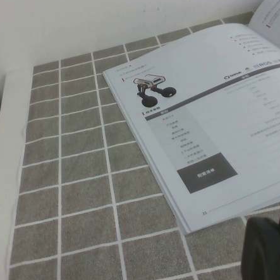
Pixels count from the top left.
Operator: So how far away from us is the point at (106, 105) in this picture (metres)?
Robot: 0.464m.
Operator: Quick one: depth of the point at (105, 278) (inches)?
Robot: 11.2in.
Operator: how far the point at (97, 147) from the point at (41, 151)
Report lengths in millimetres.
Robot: 63mm.
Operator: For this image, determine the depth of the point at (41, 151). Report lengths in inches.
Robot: 16.3in.
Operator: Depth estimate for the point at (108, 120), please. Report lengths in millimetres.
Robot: 438mm.
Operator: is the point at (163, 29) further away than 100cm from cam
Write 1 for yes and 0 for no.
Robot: 0
